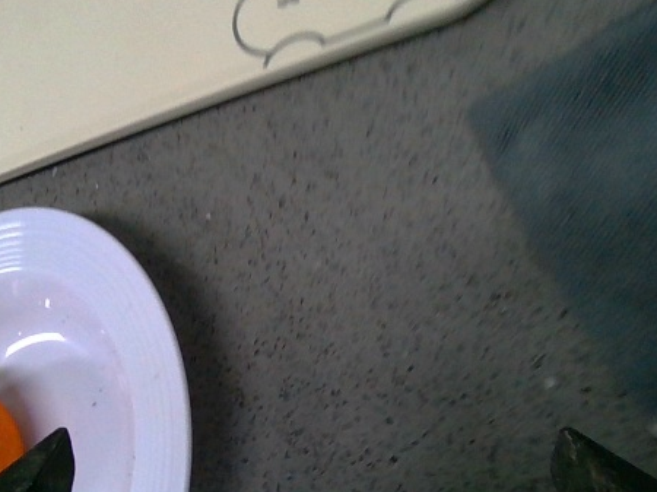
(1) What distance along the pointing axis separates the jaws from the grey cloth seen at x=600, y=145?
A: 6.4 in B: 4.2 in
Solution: B: 4.2 in
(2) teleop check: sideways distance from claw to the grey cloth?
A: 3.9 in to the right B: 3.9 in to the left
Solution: A: 3.9 in to the right
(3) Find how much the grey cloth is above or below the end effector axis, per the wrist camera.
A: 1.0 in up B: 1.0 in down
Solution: A: 1.0 in up
